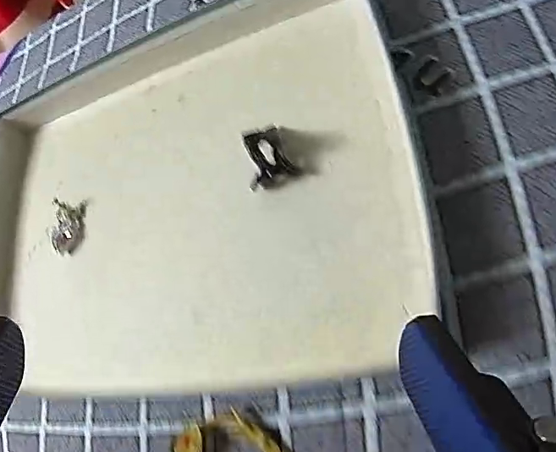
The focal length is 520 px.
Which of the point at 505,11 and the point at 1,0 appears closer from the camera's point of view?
the point at 505,11

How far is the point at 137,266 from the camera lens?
0.912 ft

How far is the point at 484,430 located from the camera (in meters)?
0.079

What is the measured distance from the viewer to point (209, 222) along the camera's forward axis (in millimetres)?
267

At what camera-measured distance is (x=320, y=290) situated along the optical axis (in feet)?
0.756

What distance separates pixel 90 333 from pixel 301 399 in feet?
0.432

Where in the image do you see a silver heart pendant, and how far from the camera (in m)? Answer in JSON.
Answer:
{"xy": [68, 228], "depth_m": 0.308}

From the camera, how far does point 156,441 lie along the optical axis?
0.792 feet

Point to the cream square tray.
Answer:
(408,148)

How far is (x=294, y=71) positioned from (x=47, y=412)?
0.245 meters

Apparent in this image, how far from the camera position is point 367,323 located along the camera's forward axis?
0.218 metres

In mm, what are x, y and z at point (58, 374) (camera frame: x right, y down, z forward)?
(-127, 90, 280)

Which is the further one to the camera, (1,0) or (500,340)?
(1,0)

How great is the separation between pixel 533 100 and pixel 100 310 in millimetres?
251

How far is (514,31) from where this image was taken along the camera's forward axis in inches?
9.03

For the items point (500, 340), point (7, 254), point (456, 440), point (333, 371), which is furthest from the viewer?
point (7, 254)

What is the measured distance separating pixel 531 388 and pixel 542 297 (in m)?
0.036

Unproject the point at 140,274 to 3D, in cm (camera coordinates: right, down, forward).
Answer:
(-7.4, 2.7, 27.6)

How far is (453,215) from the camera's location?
217 millimetres
